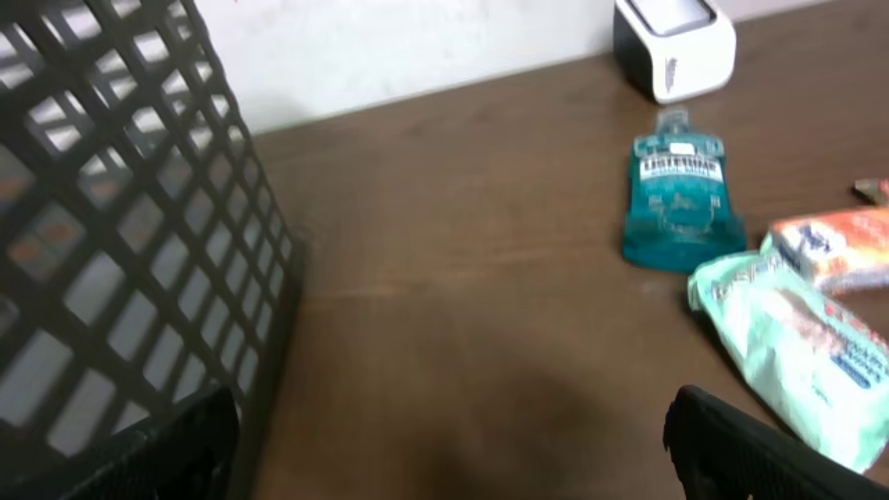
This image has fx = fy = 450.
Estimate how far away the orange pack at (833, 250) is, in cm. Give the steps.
Physical size ≈ 4.7 cm
Endpoints: (828, 214), (840, 290)
Size in the image = √((840 - 828)² + (290 - 214)²) = 77 px
Distance = focal length · physical size / size in the image = 450 · 4.7 / 77 = 27.5 cm
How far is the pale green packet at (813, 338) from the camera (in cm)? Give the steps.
Physical size ≈ 6.5 cm
Endpoints: (758, 392), (844, 309)
Size in the image = √((844 - 758)² + (392 - 309)²) = 120 px
Distance = focal length · physical size / size in the image = 450 · 6.5 / 120 = 24.4 cm
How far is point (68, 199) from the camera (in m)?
0.17
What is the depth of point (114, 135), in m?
0.19
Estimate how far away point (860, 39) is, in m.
0.48
